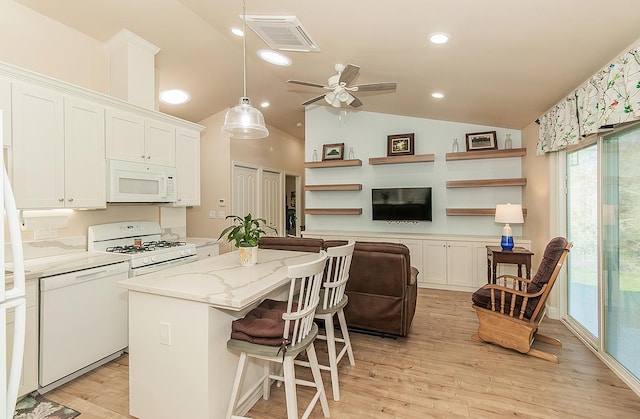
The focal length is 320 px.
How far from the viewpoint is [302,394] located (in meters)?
2.28

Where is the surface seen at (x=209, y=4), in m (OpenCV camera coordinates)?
(-1.01, -1.88, 2.92)

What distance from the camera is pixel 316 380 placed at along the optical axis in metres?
1.94

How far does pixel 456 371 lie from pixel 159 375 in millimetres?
2164

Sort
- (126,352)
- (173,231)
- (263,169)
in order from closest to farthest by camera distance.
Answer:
1. (126,352)
2. (173,231)
3. (263,169)

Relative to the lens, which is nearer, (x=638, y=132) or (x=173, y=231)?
(x=638, y=132)

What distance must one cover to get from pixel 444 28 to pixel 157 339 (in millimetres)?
2805

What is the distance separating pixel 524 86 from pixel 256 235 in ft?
9.60

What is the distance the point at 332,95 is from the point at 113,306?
289 centimetres

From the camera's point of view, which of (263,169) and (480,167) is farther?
(263,169)

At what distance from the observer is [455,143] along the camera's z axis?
16.6 ft

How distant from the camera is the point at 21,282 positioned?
109 cm

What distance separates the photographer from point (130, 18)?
10.2 feet

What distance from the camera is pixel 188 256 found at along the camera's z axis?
357cm

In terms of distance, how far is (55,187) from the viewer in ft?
8.58

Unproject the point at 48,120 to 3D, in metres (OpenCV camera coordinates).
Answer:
(-2.16, -0.71, 2.54)

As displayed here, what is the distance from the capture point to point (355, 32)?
2.64 m

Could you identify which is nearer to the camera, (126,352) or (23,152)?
(23,152)

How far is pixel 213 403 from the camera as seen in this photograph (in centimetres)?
176

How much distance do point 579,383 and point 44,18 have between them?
534 centimetres

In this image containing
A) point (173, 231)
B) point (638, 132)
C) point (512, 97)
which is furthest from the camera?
point (173, 231)

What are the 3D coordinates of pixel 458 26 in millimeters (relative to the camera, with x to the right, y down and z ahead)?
(979, -1294, 2258)

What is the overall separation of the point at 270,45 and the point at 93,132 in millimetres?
1807
